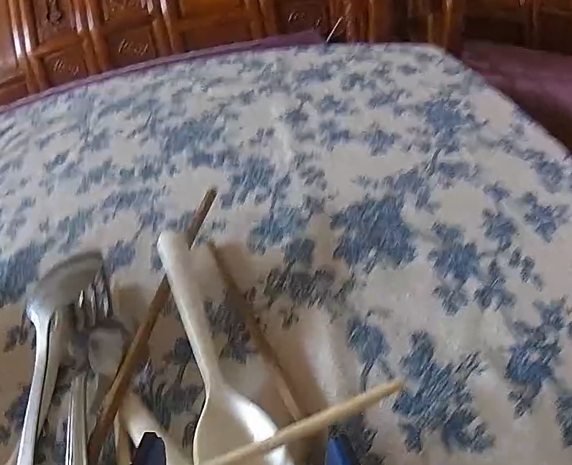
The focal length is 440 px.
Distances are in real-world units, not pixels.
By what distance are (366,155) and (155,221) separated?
0.159 m

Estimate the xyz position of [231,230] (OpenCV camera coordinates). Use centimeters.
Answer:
(-3.2, -0.2, 26.4)

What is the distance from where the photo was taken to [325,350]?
18.5 cm

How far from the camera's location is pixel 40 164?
39.9 cm

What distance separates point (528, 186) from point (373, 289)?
166 mm

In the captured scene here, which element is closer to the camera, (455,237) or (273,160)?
(455,237)

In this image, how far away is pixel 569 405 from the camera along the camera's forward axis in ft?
0.494

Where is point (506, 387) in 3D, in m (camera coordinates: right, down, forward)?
(0.095, 0.059, 0.162)

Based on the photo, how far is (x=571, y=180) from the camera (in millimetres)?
295

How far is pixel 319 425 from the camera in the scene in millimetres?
142

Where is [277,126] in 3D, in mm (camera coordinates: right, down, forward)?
(-7, -94, 383)

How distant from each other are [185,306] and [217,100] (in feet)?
1.058

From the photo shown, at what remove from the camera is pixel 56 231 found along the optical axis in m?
0.290

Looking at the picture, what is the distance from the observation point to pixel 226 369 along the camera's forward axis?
182 millimetres

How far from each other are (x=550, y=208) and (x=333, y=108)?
0.217m

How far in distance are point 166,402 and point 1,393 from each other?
0.093 metres

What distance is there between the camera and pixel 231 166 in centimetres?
32.8

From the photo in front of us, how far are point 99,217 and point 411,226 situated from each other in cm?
20.8

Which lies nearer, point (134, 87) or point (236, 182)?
point (236, 182)

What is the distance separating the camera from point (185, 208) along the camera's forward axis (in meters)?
0.288

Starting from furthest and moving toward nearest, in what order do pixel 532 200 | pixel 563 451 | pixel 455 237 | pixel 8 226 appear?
pixel 8 226, pixel 532 200, pixel 455 237, pixel 563 451

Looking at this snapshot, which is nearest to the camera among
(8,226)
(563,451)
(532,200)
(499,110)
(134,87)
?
(563,451)

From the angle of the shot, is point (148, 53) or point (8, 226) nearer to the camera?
point (8, 226)
